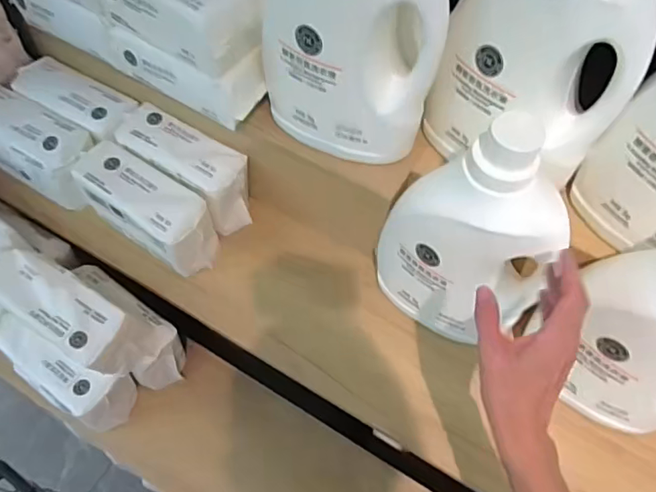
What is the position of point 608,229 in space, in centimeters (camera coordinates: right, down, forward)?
(30.9, -1.7, 59.6)

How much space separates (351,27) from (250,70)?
0.163m

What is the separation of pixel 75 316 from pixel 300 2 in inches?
16.67

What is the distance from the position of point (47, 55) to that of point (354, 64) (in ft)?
1.716

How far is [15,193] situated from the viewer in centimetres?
80.3

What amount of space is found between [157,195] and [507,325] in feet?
1.521

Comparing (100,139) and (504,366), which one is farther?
(100,139)

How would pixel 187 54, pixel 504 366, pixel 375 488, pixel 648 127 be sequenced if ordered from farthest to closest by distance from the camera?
pixel 375 488 > pixel 187 54 > pixel 648 127 > pixel 504 366

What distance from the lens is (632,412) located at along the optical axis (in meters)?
0.599

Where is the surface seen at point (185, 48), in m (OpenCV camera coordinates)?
(-0.160, -0.220, 0.589)

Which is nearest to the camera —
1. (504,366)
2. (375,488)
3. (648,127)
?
(504,366)

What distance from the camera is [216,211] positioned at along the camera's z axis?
69.9 cm

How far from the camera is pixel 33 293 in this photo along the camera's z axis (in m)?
0.625

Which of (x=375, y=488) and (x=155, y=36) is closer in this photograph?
(x=155, y=36)

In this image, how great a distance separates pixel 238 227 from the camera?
0.751 metres

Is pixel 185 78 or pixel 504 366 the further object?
pixel 185 78

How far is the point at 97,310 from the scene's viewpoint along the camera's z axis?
603mm

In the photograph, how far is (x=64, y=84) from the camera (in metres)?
0.765

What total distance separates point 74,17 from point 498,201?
0.568 m

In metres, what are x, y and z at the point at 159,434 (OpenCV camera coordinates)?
(-0.245, 0.273, 0.733)

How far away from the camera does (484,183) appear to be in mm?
484

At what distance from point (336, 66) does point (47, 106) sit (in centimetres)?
45.4

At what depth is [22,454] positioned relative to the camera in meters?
1.293
